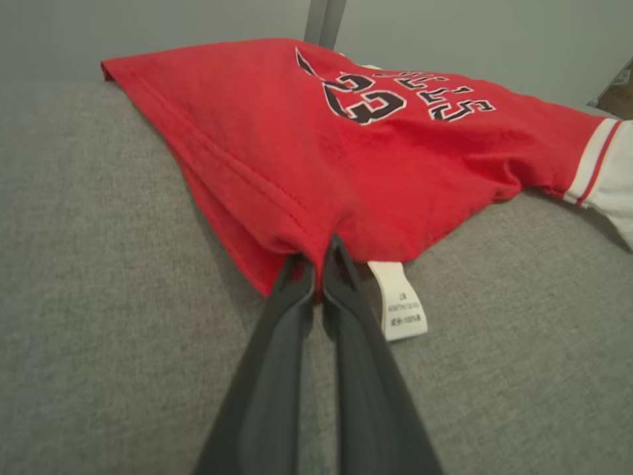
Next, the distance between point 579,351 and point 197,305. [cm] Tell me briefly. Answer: ~17.5 centimeters
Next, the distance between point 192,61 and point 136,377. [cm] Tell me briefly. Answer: ~20.0 centimeters
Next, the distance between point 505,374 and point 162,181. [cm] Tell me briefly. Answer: ~18.0 centimeters
